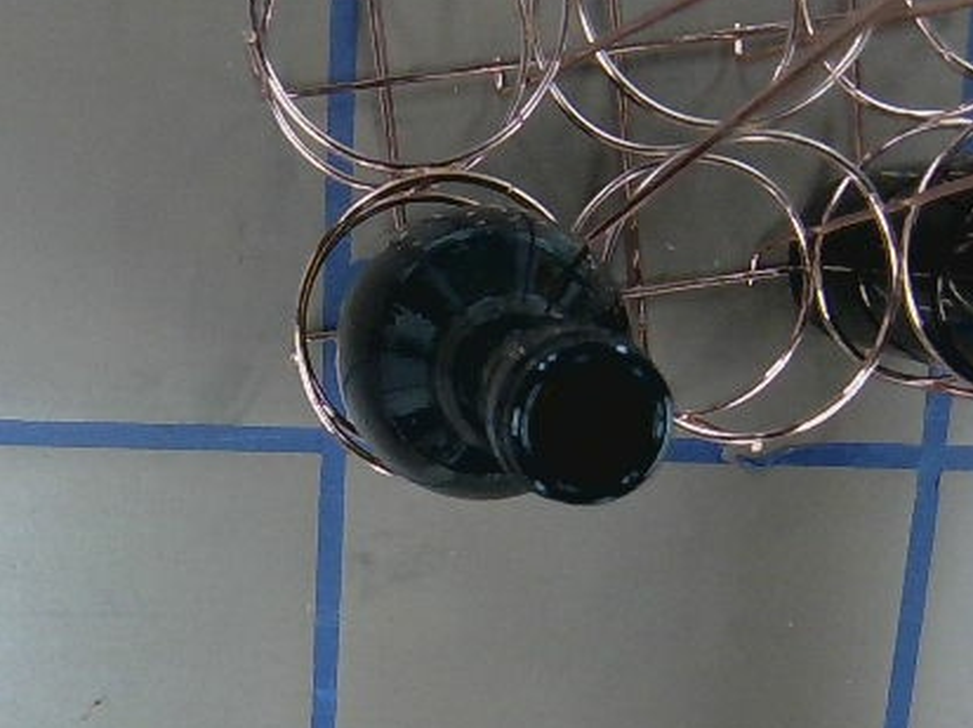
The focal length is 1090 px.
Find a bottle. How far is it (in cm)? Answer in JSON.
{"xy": [495, 378], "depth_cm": 18.8}
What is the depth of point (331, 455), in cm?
42.6
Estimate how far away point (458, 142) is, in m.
0.405
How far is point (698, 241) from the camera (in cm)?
41.2
